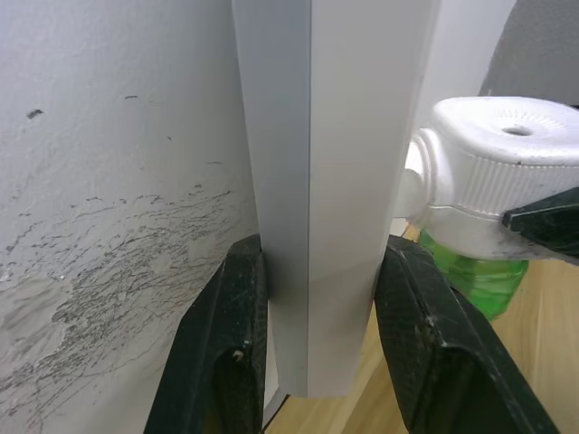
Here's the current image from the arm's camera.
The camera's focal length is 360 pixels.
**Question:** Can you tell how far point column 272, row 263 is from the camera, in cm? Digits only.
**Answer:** 8.1

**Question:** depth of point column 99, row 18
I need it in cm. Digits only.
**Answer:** 7.1

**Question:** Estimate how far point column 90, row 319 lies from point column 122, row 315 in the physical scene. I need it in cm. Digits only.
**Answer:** 1.1

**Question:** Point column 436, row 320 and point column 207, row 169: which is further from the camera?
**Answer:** point column 207, row 169

